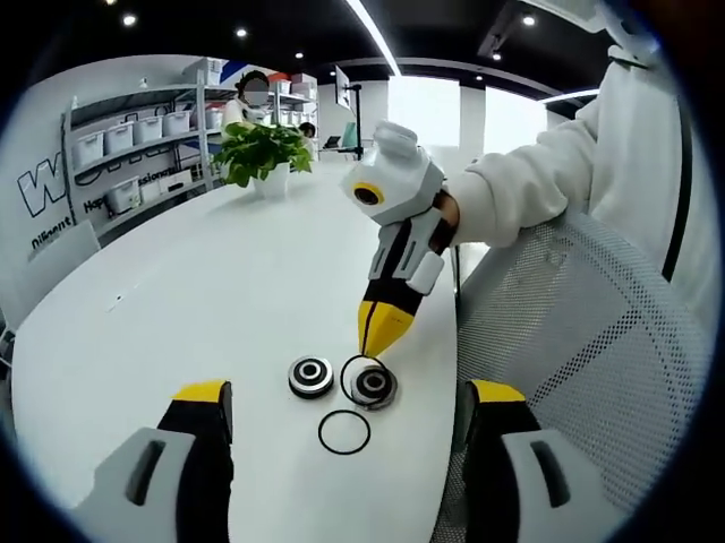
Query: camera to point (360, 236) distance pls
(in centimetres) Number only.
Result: 50.4
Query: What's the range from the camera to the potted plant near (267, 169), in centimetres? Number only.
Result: 72.2
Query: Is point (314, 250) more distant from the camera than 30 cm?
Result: yes
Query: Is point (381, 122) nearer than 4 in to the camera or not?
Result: no
